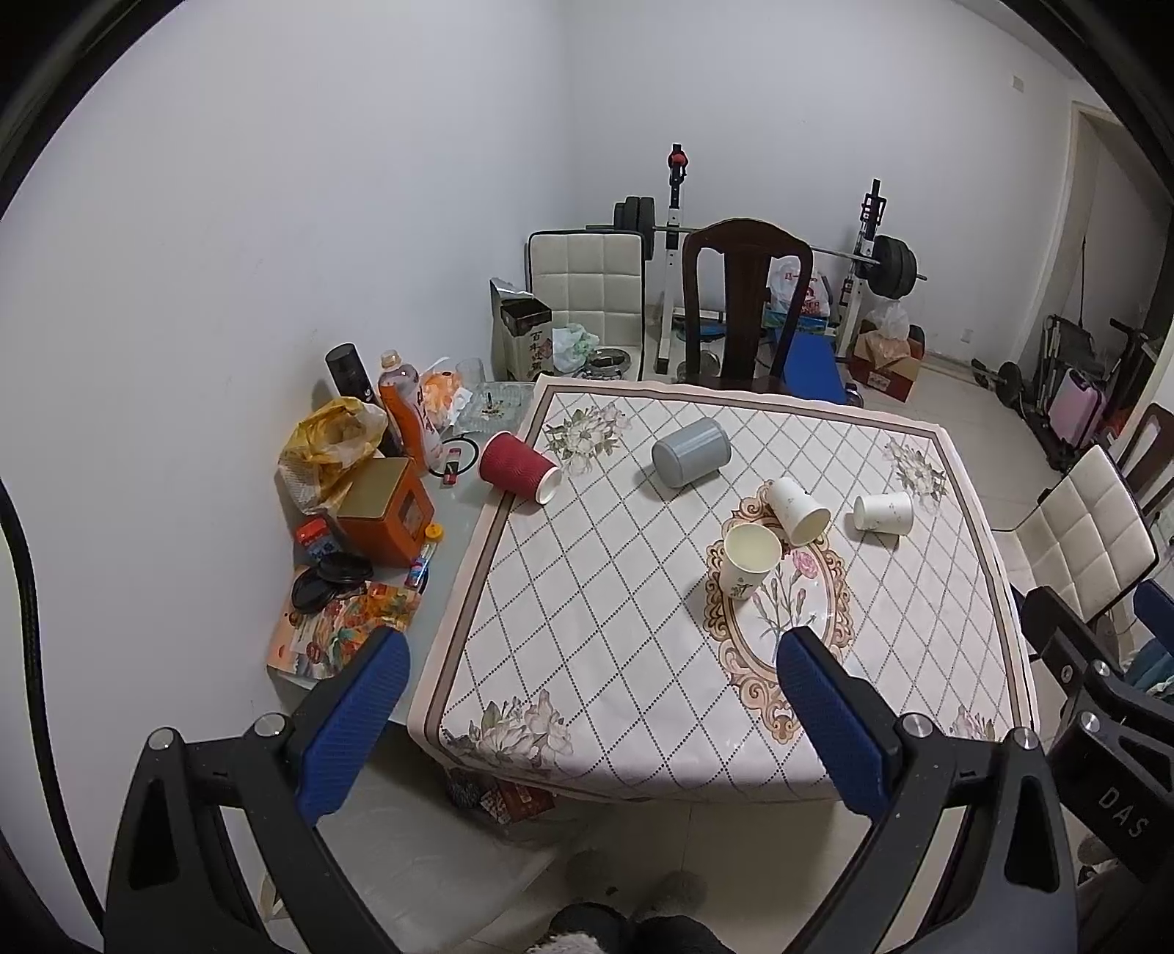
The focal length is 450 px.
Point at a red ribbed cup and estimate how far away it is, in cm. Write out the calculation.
Location: (511, 465)
Edge pixels: (483, 450), (556, 488)
Apparent size = √((556 - 483)² + (488 - 450)²) = 82 px
Physical size ≈ 12.1 cm
Distance from the camera = focal length · physical size / apparent size = 450 · 12.1 / 82 = 66.4 cm
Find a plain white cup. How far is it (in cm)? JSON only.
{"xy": [886, 511], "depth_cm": 56.5}
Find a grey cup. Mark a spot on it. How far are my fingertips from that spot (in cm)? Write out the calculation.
Where the fingertips would meet: at (589, 612), depth ≈ 13.1 cm
Grey cup: at (690, 452), depth ≈ 63.7 cm
Forward = object depth - fingertip depth = 63.7 - 13.1 = 50.6 cm
Right of the fingertips ≈ 14.5 cm
Down from the fingertips ≈ -9.6 cm
Straight-line distance = √(forward² + right² + down²) = √(50.6² + 14.5² + (-9.6)²) = 53.5 cm
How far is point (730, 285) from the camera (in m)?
1.219
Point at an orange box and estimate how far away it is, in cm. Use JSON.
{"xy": [385, 511], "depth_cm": 53.4}
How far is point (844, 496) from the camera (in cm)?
65.4
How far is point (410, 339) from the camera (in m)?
0.830
